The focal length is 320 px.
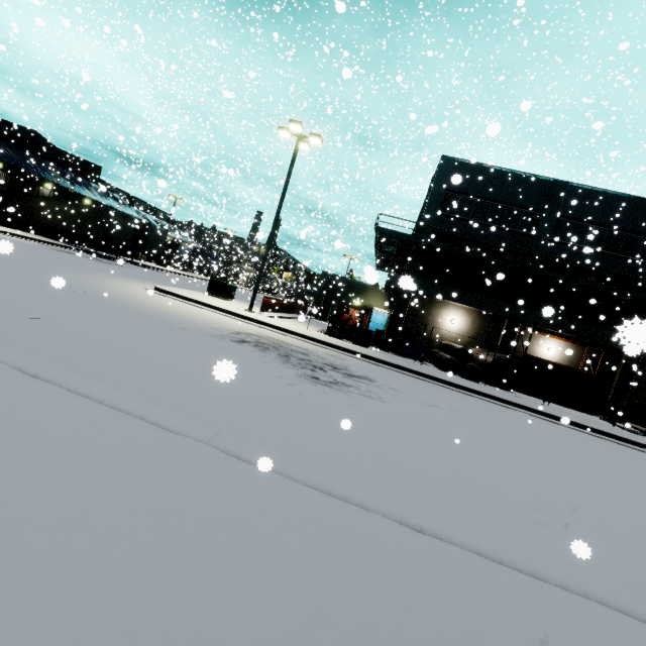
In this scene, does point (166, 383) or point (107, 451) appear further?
point (166, 383)

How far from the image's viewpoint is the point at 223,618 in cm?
154

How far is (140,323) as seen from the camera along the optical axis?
27.6ft

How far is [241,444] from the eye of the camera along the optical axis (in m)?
3.16

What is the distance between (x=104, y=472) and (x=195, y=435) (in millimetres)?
870

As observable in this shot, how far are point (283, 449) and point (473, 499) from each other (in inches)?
100

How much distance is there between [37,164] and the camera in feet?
110

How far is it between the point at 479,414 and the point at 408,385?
94.3 inches

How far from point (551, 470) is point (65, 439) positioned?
788cm

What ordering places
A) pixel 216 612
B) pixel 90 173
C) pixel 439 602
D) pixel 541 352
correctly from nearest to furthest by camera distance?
pixel 216 612 → pixel 439 602 → pixel 541 352 → pixel 90 173

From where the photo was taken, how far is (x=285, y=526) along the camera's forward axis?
2283 mm

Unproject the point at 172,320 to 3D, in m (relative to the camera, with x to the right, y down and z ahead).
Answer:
(-4.72, -0.08, 10.09)

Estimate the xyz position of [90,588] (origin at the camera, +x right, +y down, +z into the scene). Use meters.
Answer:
(-1.08, 1.24, 1.50)

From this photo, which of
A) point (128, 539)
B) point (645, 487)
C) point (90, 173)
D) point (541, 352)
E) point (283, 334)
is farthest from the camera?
point (90, 173)

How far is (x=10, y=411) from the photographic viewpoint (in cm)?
264

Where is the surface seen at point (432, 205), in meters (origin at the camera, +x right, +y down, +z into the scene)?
(8.32, -8.93, 24.53)

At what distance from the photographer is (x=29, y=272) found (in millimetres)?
11078

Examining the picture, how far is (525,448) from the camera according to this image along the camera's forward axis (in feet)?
24.7

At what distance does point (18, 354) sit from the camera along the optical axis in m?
3.66

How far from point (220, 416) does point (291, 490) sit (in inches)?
77.0

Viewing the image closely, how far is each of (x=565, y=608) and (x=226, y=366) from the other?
297 cm

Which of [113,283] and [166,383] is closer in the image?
[166,383]

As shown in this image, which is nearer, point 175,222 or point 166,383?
point 166,383
